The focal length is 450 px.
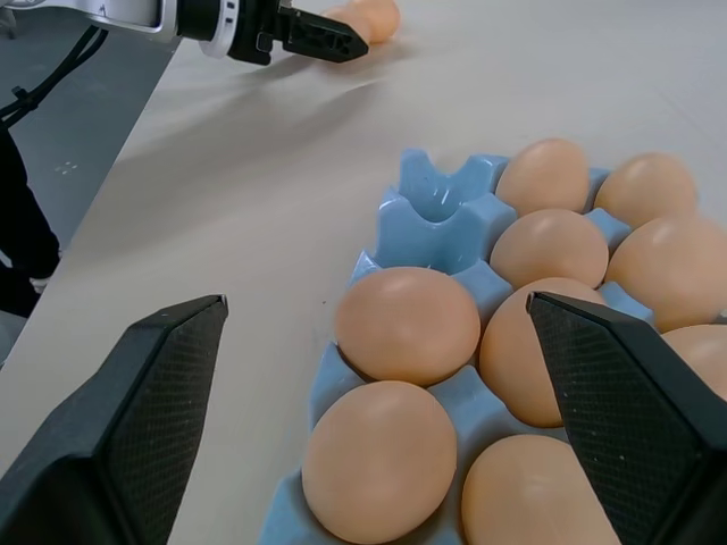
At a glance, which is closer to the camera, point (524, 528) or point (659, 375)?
point (659, 375)

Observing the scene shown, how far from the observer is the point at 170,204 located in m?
0.256

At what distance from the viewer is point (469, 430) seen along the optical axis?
12.4cm

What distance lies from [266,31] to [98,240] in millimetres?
184

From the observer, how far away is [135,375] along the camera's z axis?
0.206 feet

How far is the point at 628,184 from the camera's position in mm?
204

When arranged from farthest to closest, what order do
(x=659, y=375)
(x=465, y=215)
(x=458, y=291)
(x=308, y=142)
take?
(x=308, y=142) → (x=465, y=215) → (x=458, y=291) → (x=659, y=375)

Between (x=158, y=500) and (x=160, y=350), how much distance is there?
0.022 meters

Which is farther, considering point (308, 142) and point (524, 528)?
point (308, 142)

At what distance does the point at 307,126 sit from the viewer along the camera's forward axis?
298mm

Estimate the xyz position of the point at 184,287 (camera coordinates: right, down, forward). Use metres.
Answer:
(-0.083, 0.008, 0.216)

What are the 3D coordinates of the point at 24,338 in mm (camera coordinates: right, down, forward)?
(-153, 31, 204)

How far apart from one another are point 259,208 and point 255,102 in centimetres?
11.9

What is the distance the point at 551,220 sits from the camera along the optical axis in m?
0.169

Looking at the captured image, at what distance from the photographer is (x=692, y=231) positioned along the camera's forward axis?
0.515 ft

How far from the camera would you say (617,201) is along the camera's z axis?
206 millimetres

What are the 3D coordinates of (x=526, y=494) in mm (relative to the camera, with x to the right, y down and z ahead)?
(40, 52, 104)

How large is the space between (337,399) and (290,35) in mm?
276

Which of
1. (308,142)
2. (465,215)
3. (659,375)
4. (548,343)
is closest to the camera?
(659,375)

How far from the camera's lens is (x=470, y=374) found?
13.4 centimetres

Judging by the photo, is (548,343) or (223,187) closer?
(548,343)

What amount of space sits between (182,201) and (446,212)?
0.492 feet

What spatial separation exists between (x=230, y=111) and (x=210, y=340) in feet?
0.883
